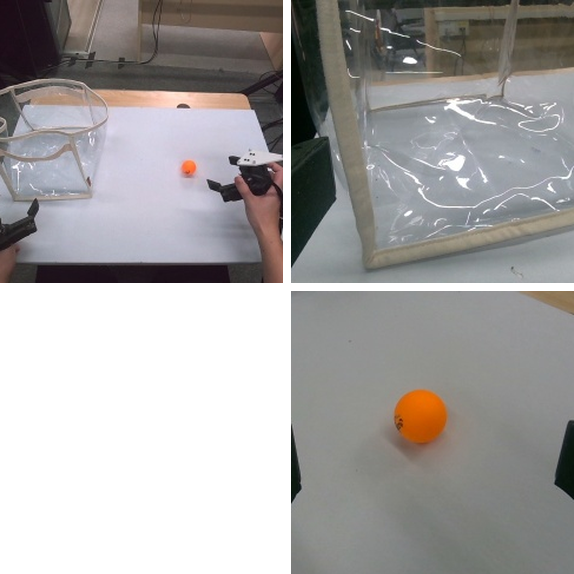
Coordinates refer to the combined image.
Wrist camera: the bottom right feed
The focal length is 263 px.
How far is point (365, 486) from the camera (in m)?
0.192
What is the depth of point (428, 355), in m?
0.272
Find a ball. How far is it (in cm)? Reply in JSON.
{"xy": [421, 415], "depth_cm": 18.7}
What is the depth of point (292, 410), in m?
0.232
